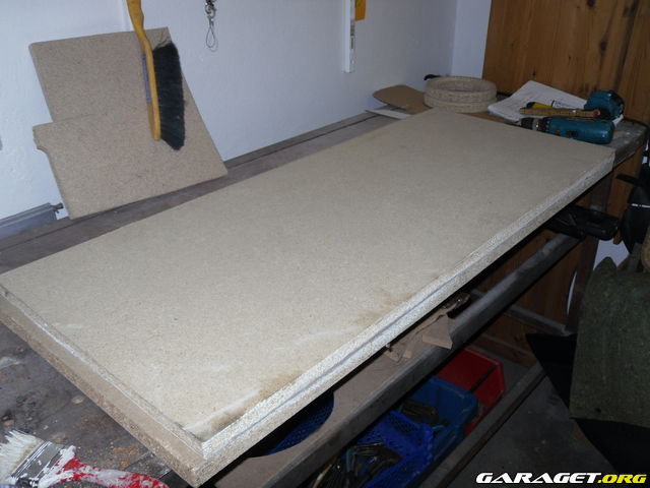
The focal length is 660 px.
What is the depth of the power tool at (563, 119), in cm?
177.2
